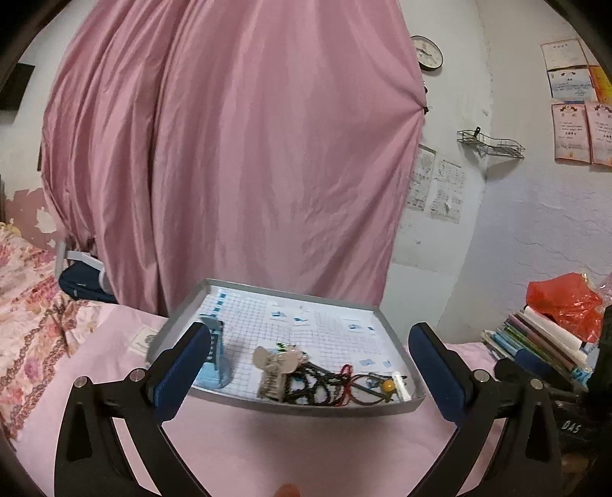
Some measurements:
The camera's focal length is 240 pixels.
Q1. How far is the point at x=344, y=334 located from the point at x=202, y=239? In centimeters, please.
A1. About 65.4 cm apart.

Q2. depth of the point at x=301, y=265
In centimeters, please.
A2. It's 85.0 cm away.

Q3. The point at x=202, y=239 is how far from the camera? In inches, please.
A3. That's 32.3 in.

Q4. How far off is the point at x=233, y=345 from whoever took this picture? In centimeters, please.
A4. The depth is 31.6 cm.

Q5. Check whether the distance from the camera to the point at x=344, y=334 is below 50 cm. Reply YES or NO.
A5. YES

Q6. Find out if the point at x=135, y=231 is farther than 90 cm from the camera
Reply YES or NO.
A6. NO

